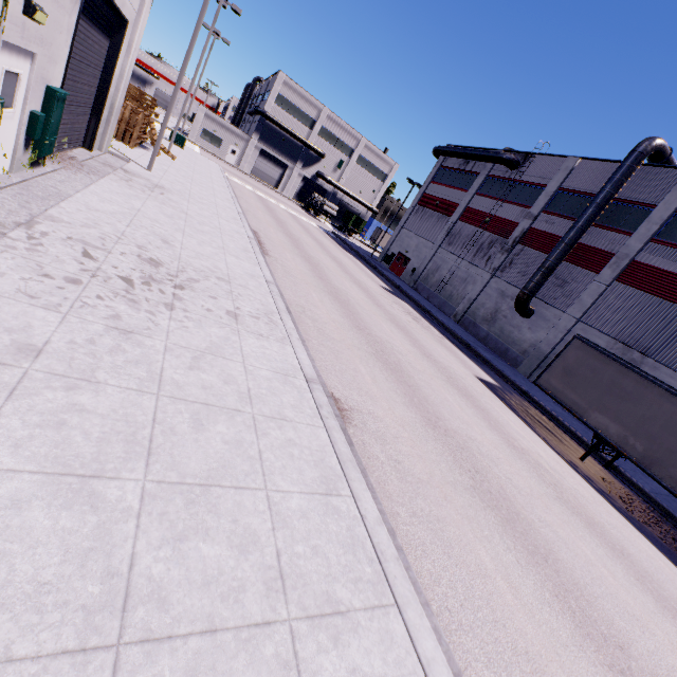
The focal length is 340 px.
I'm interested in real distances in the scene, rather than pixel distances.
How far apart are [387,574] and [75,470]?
10.6 feet

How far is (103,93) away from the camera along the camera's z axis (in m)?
12.1

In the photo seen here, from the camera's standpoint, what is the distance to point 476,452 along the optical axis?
8.57 meters

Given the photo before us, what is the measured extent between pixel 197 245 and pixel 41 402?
745 centimetres

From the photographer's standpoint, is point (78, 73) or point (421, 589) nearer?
point (421, 589)

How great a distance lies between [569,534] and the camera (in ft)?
24.4

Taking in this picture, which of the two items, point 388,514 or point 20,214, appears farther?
point 20,214

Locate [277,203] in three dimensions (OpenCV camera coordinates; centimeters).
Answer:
(-708, -1570, 3941)

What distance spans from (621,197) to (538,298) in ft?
25.8

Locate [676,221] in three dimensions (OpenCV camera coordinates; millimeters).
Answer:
(19376, -6701, 19406)

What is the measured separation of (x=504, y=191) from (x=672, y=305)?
16.2 m

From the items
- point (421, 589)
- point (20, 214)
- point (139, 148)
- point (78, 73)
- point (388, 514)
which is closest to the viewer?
point (421, 589)

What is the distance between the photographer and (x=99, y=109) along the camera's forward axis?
12.3 meters

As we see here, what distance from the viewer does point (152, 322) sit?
17.8 ft

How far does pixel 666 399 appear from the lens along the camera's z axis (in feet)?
38.5

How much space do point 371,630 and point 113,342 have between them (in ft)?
14.7

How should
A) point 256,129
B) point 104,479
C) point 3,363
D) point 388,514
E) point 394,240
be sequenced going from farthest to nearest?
point 256,129 > point 394,240 > point 388,514 > point 3,363 > point 104,479

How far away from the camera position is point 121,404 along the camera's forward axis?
3.75 metres

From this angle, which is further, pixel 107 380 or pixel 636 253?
pixel 636 253

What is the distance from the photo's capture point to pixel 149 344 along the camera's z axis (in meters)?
4.90

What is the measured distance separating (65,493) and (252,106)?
81.5 m

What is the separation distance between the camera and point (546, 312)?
23750 mm

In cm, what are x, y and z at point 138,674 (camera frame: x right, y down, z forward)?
(-125, 209, 211)
